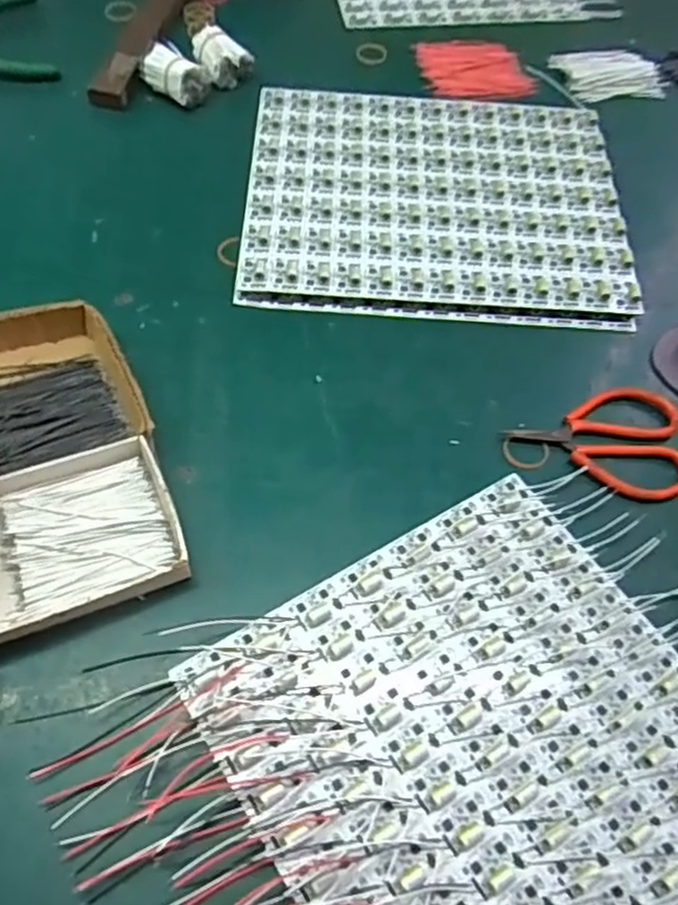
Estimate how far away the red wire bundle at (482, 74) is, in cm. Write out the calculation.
Endpoints: (421, 77), (533, 77)
Physical size ≈ 10.4 cm
Size in the image = 533 - 421 = 112 px
Focal length ≈ 690 px
Distance from the camera = focal length * physical size / size in the image = 690 * 10.4 / 112 = 64.1 cm
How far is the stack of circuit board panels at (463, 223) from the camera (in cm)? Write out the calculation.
Endpoints: (245, 197), (626, 223)
Physical size ≈ 30.4 cm
Size in the image = sqrt((626 - 245)^2 + (223 - 197)^2) = 382 px
Distance from the camera = focal length * physical size / size in the image = 690 * 30.4 / 382 = 54.9 cm
